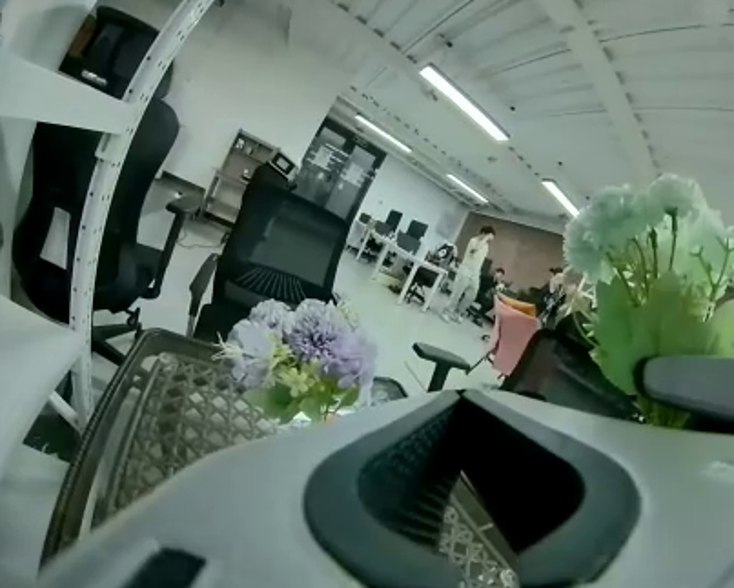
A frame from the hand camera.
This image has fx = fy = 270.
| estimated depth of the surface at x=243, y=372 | 21 centimeters |
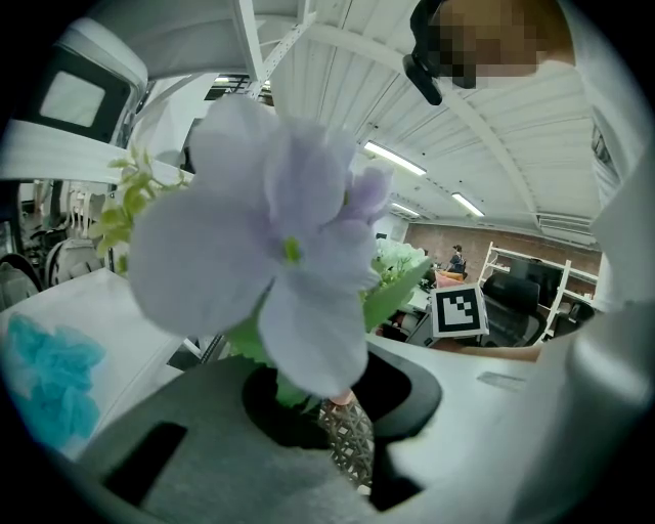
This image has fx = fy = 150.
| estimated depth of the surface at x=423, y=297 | 339 centimeters |
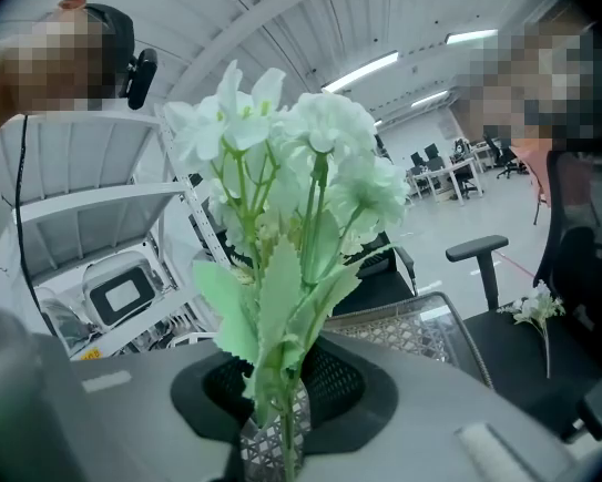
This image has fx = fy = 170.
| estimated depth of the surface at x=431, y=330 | 35 centimeters |
